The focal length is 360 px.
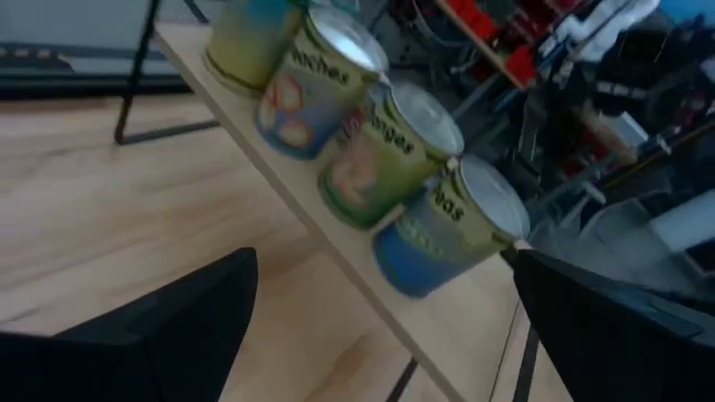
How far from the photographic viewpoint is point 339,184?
0.911 ft

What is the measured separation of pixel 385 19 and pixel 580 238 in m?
2.687

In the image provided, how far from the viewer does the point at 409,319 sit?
0.272 m

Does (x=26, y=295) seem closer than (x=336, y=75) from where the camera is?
No

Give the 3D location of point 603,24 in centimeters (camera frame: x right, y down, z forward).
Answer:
(147.3, -108.9, 215.9)

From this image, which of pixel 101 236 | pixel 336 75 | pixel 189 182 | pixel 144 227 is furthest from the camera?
pixel 189 182

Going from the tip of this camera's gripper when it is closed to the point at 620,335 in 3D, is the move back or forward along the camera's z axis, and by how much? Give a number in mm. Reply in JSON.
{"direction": "back", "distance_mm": 40}

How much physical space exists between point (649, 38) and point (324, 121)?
47.2 cm

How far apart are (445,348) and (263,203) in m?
0.275

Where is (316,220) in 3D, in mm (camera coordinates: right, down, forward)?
(-32, 12, 273)

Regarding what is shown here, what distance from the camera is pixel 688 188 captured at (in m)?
3.664

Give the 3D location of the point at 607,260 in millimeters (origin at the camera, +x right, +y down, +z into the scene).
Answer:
(2279, 520, 3301)

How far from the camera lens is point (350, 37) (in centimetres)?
25.7

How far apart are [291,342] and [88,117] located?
0.314 m

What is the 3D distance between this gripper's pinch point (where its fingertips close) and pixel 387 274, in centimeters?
17.5

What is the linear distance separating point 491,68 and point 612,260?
2136 millimetres

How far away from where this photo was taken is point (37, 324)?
0.258 m

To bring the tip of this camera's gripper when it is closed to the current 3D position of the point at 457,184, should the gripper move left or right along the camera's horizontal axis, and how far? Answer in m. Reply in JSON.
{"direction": "right", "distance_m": 0.053}

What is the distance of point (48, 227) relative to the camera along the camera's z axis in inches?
11.69

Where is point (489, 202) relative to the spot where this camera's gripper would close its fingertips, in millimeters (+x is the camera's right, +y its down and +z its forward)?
(74, -20, 125)

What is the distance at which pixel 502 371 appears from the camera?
0.291m

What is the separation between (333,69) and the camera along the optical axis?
9.51 inches

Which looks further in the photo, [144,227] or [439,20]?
[439,20]

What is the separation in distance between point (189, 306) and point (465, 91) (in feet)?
12.663

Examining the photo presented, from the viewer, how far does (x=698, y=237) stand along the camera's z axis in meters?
3.693

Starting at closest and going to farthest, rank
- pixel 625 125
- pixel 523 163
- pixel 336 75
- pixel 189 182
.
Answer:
1. pixel 336 75
2. pixel 189 182
3. pixel 523 163
4. pixel 625 125

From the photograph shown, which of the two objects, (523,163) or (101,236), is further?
(523,163)
